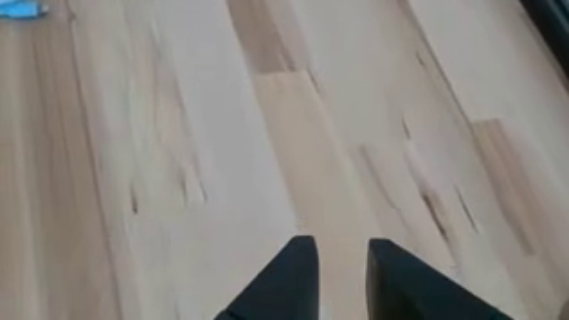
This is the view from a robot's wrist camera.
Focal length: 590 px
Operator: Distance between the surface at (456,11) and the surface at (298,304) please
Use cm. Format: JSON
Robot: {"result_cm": 39.1}
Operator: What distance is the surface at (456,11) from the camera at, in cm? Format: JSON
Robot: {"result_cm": 42.5}
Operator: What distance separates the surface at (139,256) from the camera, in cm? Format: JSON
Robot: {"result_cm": 28.8}
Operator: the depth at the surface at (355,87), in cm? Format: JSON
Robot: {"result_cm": 37.1}
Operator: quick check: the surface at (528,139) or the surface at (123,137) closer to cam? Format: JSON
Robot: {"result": "surface at (123,137)"}
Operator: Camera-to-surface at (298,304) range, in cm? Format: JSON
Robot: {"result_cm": 7.6}
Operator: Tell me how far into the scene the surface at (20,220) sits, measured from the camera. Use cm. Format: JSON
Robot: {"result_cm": 28.6}
